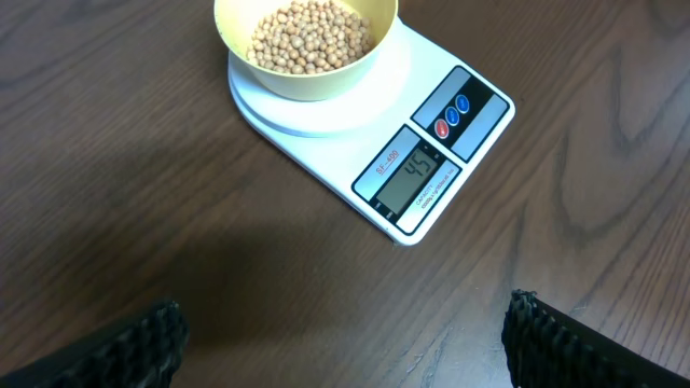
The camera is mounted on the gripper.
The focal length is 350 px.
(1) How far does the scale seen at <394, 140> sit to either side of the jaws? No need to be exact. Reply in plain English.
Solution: Just about 4 centimetres to the right.
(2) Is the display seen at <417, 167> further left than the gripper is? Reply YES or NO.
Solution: NO.
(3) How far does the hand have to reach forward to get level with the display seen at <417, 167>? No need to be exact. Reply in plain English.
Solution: 17 centimetres or so.
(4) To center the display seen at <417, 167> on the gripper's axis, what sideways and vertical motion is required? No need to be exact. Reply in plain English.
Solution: The gripper should go 5 centimetres to the right and 2 centimetres down.
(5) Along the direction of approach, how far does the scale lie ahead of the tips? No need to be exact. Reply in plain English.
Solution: Looks like 18 centimetres.
